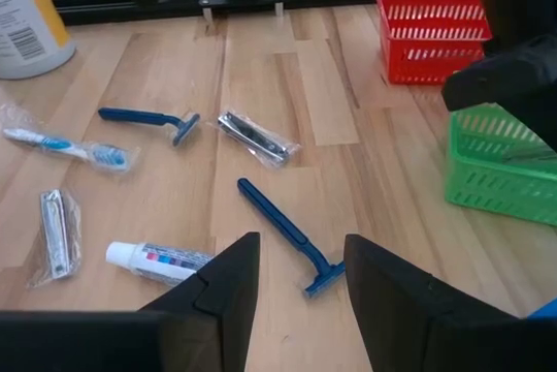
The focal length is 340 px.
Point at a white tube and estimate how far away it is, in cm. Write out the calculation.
Pixel: (163, 264)
Endpoints: (154, 279), (160, 246)
Size in the image = sqrt((160 - 154)^2 + (279 - 246)^2) = 34 px
Real size ≈ 2.1 cm
Distance = focal length * real size / size in the image = 340 * 2.1 / 34 = 21.0 cm
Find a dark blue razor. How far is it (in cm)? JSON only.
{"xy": [331, 272], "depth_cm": 22.1}
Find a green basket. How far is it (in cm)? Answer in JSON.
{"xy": [551, 192], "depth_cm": 22.5}
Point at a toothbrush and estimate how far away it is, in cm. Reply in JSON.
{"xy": [104, 155], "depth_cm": 29.1}
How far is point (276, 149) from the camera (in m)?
0.304
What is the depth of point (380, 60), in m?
0.404
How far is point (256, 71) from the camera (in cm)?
39.8
